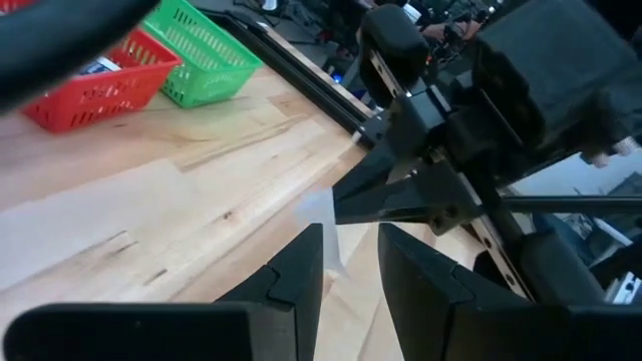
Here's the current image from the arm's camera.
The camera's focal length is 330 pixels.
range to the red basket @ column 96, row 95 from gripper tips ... 22 cm
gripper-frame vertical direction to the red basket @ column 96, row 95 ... up
